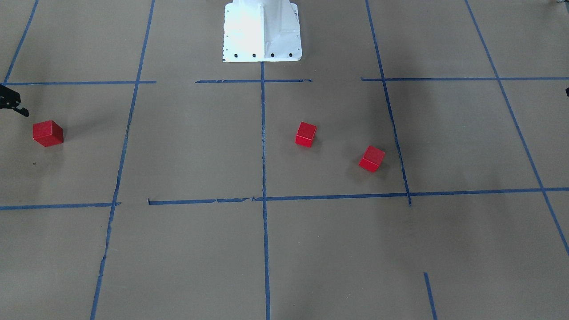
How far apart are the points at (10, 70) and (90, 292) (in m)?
0.757
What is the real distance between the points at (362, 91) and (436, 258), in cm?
53.7
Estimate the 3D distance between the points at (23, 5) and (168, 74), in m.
0.602
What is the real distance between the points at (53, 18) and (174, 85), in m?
0.532
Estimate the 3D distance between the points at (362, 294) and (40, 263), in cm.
78.7
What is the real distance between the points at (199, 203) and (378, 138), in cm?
55.2
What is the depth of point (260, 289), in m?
0.739
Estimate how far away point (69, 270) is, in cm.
74.1
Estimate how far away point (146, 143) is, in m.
0.883
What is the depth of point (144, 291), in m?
0.727
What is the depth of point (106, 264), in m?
0.750
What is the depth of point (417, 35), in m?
1.110
